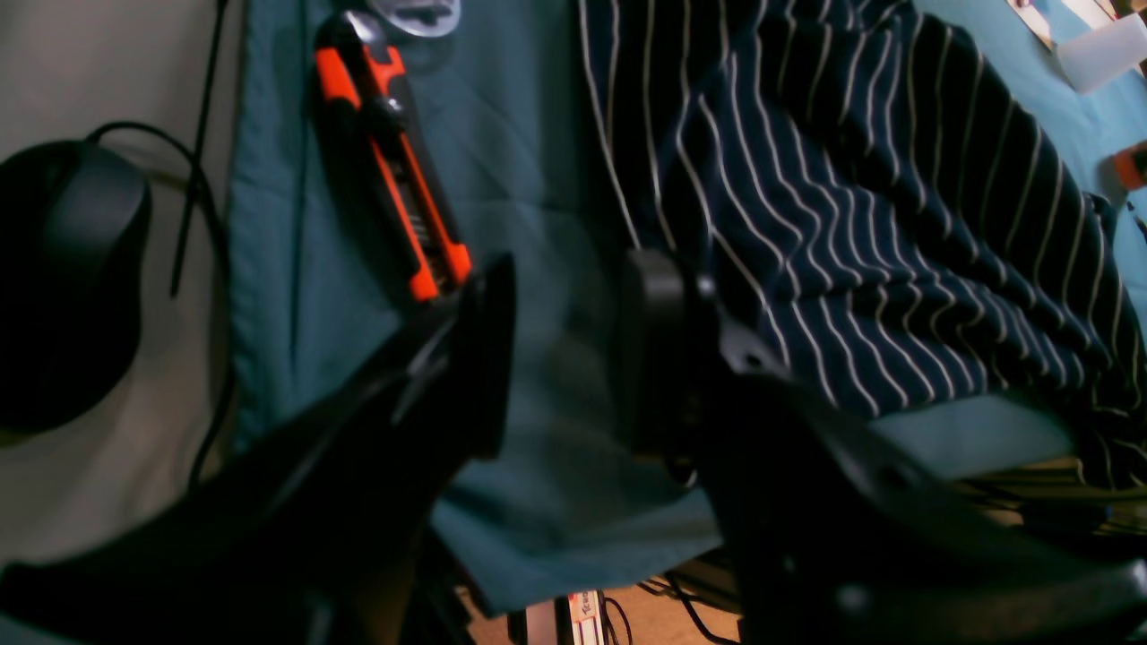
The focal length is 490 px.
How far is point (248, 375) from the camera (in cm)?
19.1
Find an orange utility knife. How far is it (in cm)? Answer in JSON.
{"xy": [386, 153], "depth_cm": 23.1}
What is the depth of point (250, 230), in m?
0.200
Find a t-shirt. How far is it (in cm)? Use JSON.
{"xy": [895, 223], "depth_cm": 38.1}
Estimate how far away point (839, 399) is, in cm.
31.6
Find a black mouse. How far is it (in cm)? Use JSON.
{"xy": [64, 277], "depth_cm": 16.2}
